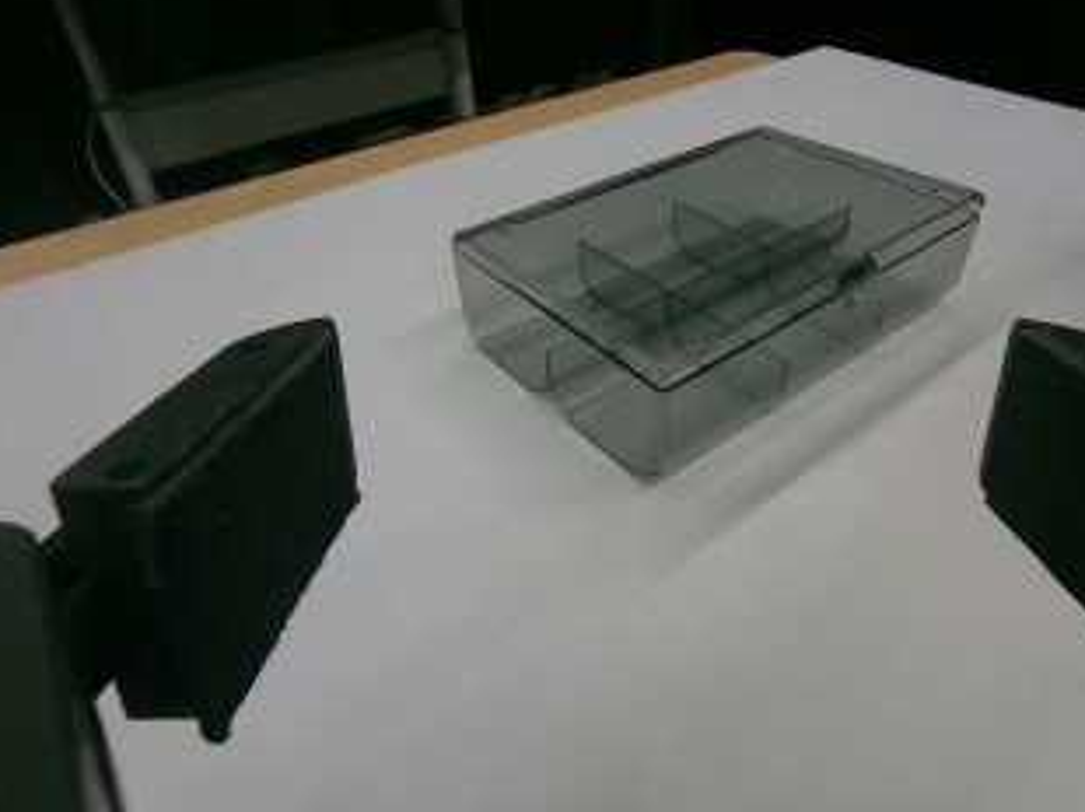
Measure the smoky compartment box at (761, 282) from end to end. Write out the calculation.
Real size ≈ 20.5 cm
Edge pixels: (510, 370), (983, 205)
Size in the image = sqrt((983 - 510)^2 + (370 - 205)^2) = 501 px
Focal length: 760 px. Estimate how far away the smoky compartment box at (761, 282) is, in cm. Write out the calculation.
Distance = focal length * real size / size in the image = 760 * 20.5 / 501 = 31.1 cm
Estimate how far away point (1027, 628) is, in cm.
21.1
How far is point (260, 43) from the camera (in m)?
1.774
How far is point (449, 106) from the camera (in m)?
1.858
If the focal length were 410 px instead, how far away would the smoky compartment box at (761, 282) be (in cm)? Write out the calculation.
Distance = focal length * real size / size in the image = 410 * 20.5 / 501 = 16.8 cm
